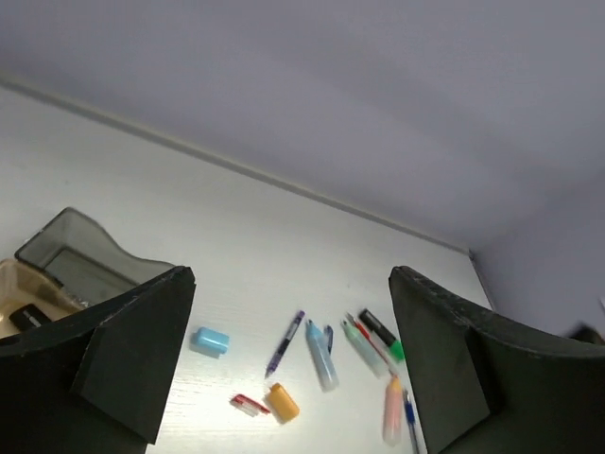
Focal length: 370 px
Say how far pixel (586, 258) is from pixel (265, 130). (in m) No need to be exact. -> roughly 0.75 m
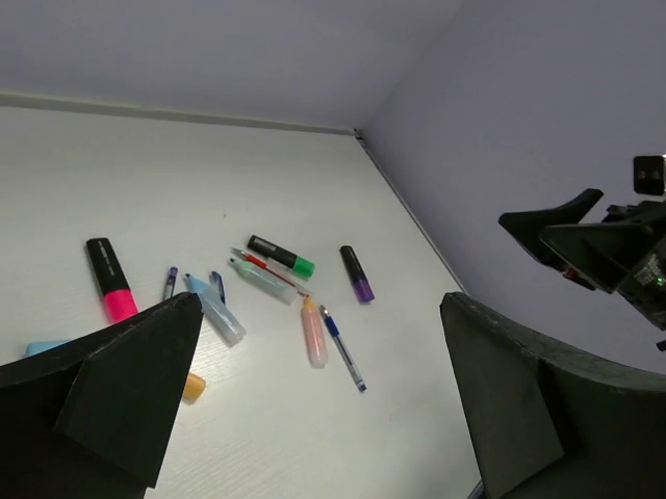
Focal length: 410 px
Say how far pixel (43, 161) is from pixel (162, 417). (in m) No need to be exact. -> roughly 0.49 m
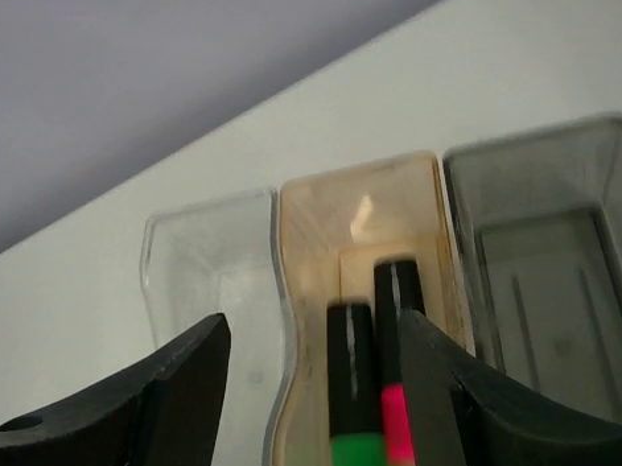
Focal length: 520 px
Say how far pixel (462, 337) is from pixel (387, 82). (in m) No need to be exact. -> roughly 0.21 m
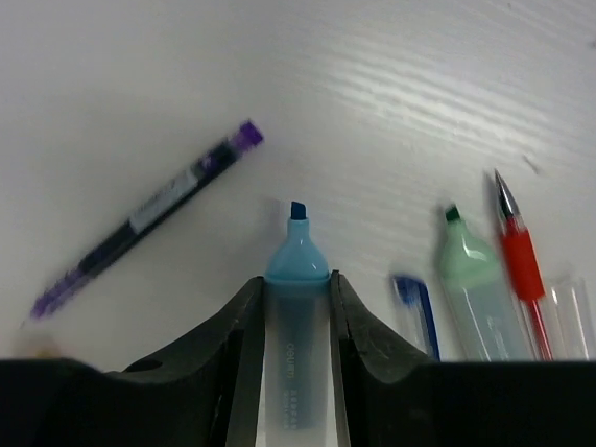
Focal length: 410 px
Say how far pixel (53, 174) is from pixel (324, 65). (in m) No need to be exact. -> roughly 0.11 m
